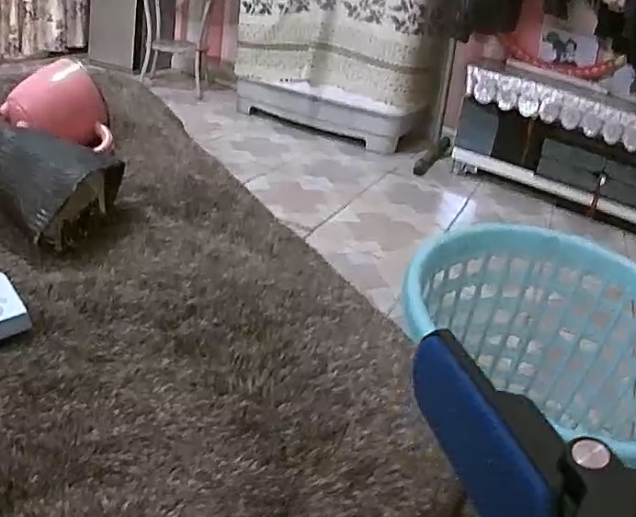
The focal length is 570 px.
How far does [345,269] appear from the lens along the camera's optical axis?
138.2 cm

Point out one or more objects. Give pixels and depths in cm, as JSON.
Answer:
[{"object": "covered chest", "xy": [337, 25], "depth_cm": 200.0}, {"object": "light blue laundry basket", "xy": [567, 347], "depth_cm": 47.7}]

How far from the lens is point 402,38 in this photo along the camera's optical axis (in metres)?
1.937

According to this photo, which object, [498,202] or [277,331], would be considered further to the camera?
[498,202]

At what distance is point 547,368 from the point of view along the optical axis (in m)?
0.491

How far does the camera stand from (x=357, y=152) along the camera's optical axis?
2131 millimetres

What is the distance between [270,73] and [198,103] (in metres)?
0.383

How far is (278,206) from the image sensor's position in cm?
161.2

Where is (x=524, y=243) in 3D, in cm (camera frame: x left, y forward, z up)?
(-17.5, 45.7, 0.7)

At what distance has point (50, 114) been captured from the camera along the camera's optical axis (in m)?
0.399

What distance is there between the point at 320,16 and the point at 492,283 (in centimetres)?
180.2

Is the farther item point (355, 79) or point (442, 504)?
point (355, 79)

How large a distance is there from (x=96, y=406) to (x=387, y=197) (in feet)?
5.383

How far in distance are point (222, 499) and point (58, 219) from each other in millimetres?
191

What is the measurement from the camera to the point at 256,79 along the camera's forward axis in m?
2.240

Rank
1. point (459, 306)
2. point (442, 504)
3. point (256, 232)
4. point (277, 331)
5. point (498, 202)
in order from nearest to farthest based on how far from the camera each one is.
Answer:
1. point (442, 504)
2. point (277, 331)
3. point (256, 232)
4. point (459, 306)
5. point (498, 202)

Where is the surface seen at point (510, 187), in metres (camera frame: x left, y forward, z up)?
(-0.754, 2.097, 0.246)

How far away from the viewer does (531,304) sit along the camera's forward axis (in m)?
0.478
